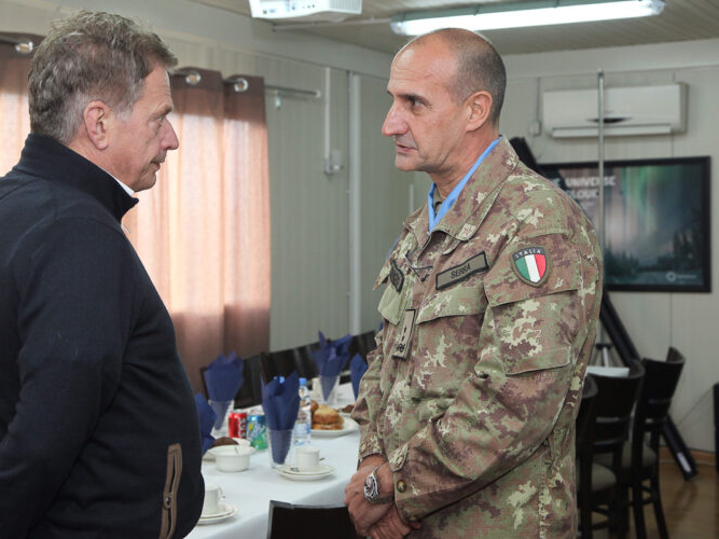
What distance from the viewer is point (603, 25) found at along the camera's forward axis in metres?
6.14

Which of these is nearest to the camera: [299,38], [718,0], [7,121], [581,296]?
[581,296]

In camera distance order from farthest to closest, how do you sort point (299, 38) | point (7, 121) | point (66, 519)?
point (299, 38) > point (7, 121) > point (66, 519)

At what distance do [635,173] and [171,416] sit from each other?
6004 mm

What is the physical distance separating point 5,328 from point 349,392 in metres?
2.99

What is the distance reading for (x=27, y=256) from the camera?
1.28 meters

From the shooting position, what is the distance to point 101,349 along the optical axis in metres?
1.26

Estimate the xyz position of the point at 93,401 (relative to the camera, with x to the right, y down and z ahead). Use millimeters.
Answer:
(-372, 184, 1270)

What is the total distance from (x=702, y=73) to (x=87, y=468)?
625 cm

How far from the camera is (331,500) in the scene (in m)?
2.62

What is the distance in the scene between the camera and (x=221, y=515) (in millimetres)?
2205

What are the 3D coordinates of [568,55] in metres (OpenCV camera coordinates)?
(1.63, -1.67, 7.14)

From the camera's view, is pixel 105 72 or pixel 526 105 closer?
pixel 105 72

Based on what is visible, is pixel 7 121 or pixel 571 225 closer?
pixel 571 225

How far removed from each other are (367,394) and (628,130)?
531 cm

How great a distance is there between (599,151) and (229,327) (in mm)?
3123

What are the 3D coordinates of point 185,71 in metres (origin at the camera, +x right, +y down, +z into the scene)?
(-1.01, -1.15, 5.29)

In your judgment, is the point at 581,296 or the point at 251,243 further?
the point at 251,243

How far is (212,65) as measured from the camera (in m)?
5.70

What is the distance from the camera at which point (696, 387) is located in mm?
6700

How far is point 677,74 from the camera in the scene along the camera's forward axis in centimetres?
671

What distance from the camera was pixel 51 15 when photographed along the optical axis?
475 centimetres

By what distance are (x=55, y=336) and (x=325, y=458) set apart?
182 centimetres
